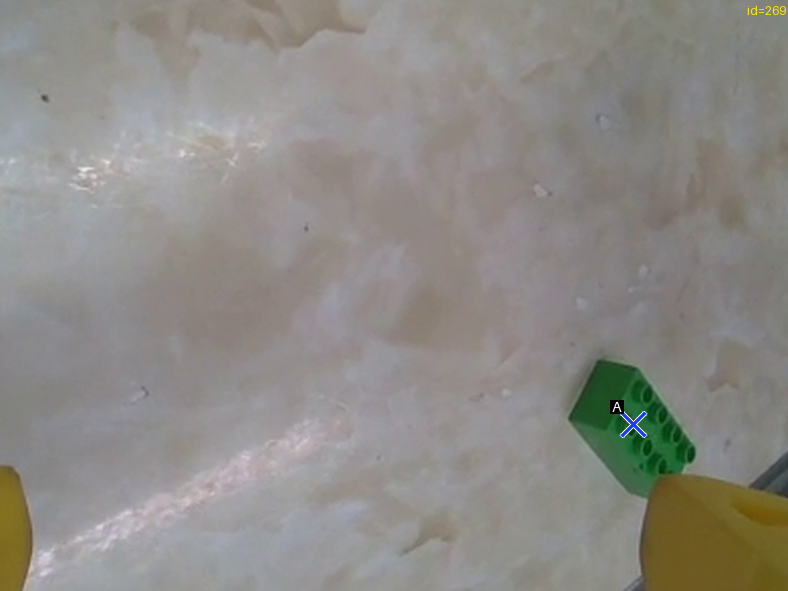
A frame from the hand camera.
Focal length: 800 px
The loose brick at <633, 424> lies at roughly 0.329 meters from the camera.
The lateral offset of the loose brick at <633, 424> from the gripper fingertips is 0.124 meters to the right.
